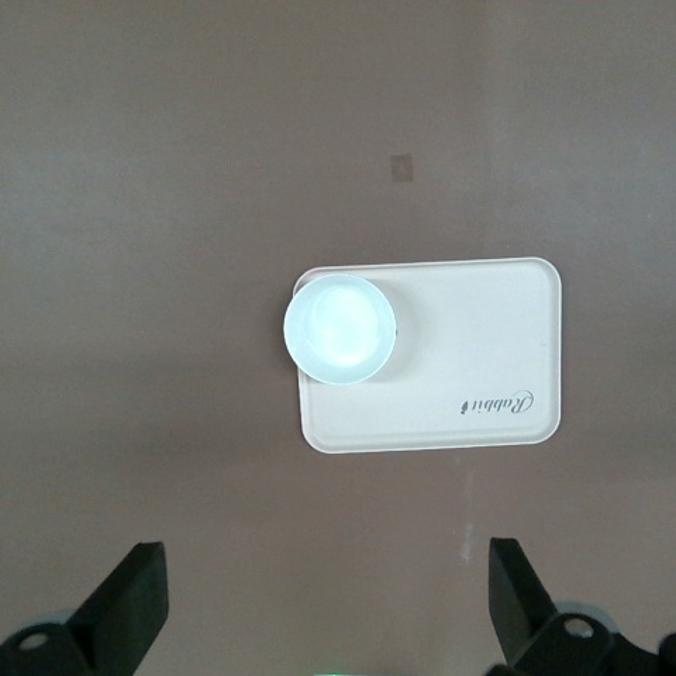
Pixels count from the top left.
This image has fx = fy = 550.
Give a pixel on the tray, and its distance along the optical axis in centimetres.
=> column 473, row 352, 63.9 centimeters
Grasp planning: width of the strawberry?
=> Not found.
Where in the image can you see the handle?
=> Not in view.
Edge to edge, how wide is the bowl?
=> Around 12.0 centimeters.
